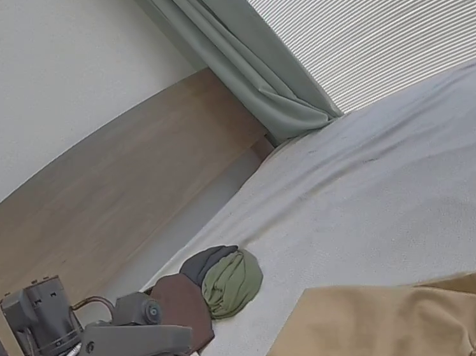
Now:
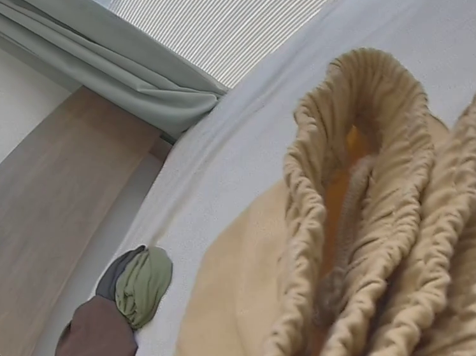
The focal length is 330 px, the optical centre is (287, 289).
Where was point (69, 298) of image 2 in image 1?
[144, 258]
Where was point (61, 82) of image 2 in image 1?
[189, 58]
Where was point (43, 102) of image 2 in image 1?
[168, 71]
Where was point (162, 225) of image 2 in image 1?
[257, 232]
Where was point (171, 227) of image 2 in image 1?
[264, 237]
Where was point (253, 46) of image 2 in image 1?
[376, 81]
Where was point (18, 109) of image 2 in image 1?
[144, 70]
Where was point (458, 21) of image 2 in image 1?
out of view
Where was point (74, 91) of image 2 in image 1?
[199, 70]
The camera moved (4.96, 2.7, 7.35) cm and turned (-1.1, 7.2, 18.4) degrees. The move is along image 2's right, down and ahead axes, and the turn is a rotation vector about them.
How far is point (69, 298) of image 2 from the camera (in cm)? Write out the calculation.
In image 1: (144, 258)
Lens distortion: too large to triangulate
Estimated depth ~ 86.5 cm
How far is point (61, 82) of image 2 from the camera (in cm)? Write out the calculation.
In image 1: (189, 58)
Lens distortion: too large to triangulate
Estimated depth ~ 101.5 cm
